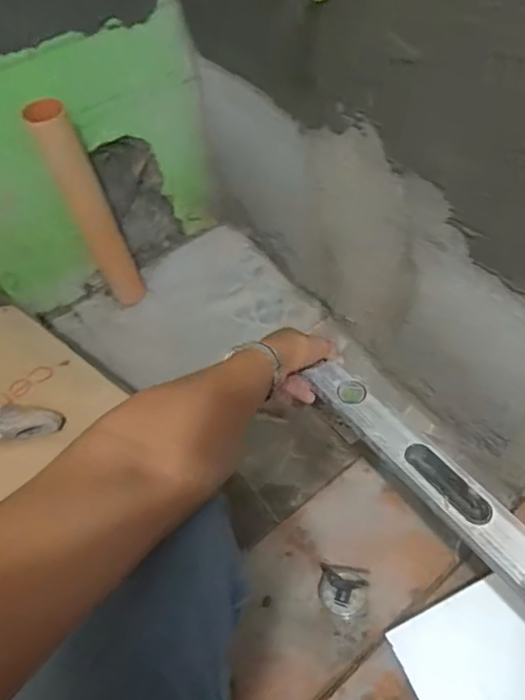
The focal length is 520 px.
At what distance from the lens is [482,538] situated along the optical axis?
1.576ft

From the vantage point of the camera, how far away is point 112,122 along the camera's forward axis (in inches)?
33.65

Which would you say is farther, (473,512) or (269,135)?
(269,135)

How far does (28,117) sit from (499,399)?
699 millimetres

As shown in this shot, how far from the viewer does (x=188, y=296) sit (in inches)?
39.80

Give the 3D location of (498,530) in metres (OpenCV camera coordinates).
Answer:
(0.235, 0.179, 0.484)

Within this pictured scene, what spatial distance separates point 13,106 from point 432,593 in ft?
2.815

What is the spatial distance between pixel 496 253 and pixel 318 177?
0.298m

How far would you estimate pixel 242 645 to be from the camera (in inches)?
24.84

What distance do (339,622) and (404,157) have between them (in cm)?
56.0

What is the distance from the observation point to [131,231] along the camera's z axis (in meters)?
0.993

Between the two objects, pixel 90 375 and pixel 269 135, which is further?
pixel 269 135

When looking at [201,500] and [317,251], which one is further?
[317,251]

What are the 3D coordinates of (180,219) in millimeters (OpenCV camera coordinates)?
(-150, -240, 1019)

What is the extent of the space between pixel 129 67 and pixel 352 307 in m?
0.482

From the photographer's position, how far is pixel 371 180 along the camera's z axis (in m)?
0.641

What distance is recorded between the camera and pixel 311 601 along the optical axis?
0.650m

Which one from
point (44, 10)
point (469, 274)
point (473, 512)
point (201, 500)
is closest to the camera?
point (201, 500)

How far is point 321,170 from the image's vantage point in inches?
28.47

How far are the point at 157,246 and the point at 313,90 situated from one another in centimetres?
48.6

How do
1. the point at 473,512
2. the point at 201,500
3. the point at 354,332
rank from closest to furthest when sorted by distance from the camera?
the point at 201,500
the point at 473,512
the point at 354,332

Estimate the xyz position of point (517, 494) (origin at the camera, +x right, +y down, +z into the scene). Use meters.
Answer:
(0.359, 0.204, 0.687)

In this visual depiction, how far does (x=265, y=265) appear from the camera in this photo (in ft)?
3.330
